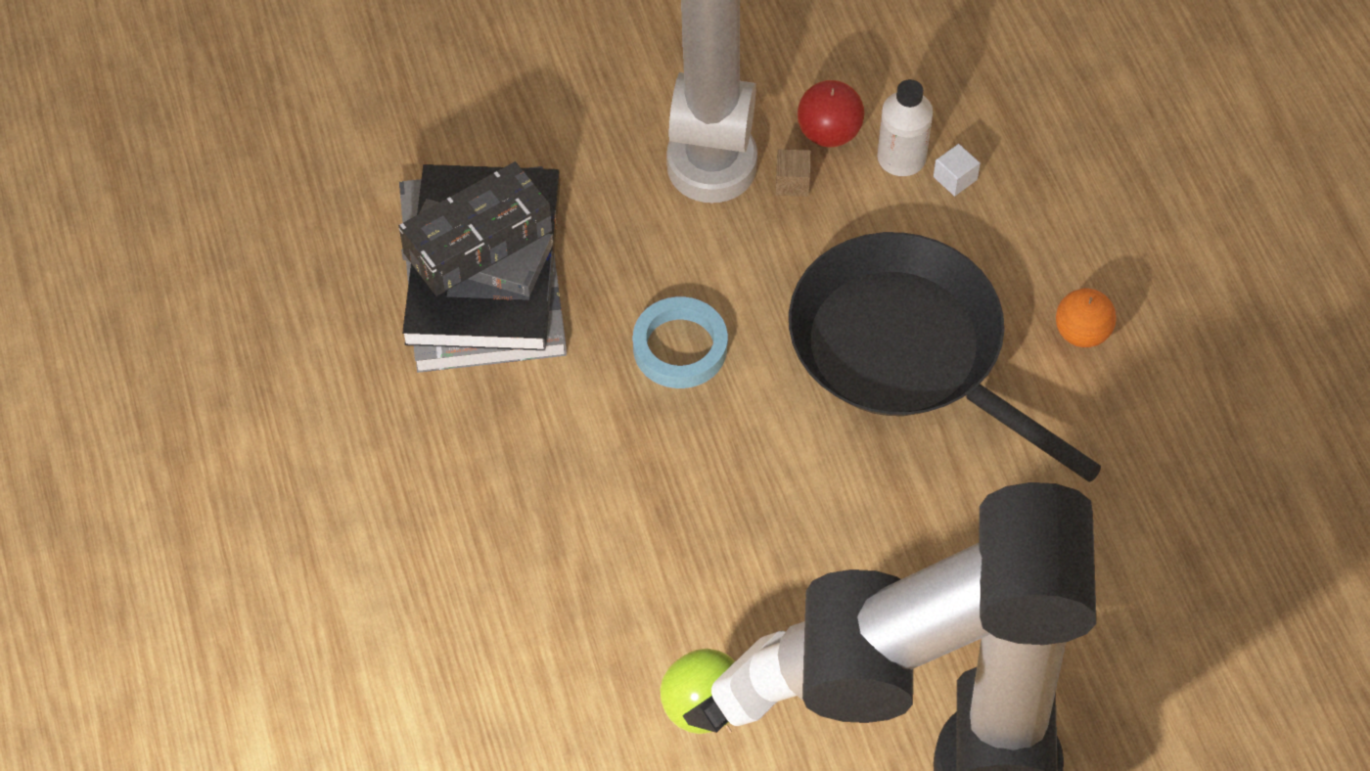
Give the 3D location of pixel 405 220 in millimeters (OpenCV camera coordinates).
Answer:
(-321, -189, 2805)

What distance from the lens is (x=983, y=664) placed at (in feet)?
7.344

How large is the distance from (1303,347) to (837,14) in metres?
0.700

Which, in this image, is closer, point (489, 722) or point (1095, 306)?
point (489, 722)

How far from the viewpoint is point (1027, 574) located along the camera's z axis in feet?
6.675

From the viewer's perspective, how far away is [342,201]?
285.0 cm

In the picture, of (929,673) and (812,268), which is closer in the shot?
(929,673)

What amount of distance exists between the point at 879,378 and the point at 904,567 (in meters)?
0.234

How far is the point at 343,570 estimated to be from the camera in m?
2.604

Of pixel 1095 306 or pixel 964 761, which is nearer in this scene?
pixel 964 761

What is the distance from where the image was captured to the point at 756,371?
2.731 metres

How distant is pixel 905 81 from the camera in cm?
277.9

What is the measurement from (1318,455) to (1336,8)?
637 millimetres

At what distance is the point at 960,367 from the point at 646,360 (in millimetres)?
351

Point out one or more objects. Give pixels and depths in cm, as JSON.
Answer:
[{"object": "cube", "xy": [956, 169], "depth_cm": 282.8}, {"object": "pan", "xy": [908, 333], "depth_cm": 275.2}]

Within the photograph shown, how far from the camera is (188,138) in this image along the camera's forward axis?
289.7cm

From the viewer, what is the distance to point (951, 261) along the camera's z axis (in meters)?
2.766

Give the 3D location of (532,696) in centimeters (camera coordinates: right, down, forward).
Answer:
(-15.8, 32.2, 253.0)
